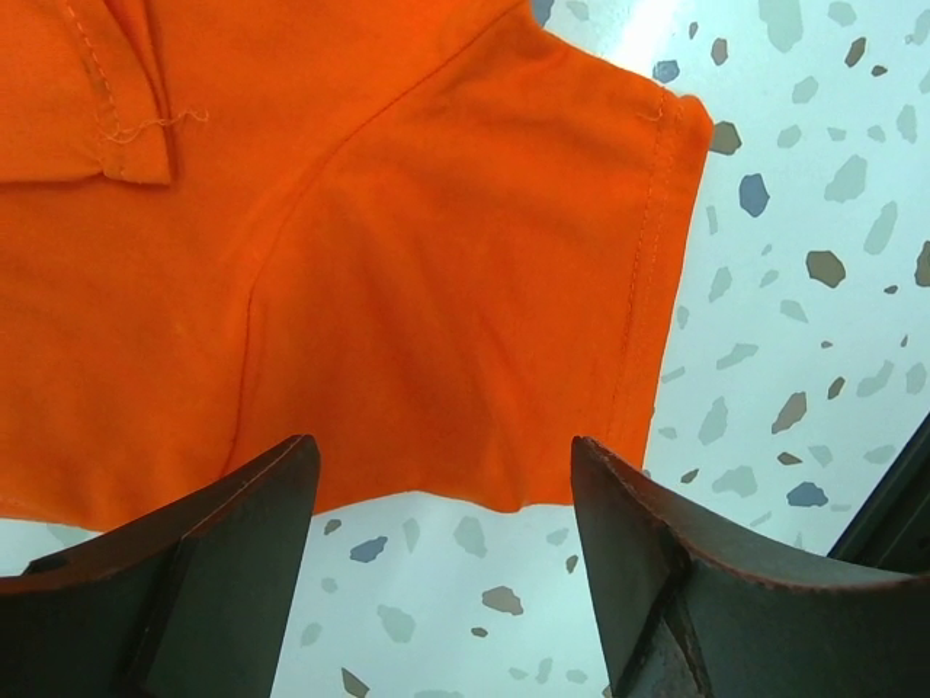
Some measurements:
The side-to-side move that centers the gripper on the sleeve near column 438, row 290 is 0.004 metres to the left.
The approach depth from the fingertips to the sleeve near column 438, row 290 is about 0.066 metres.
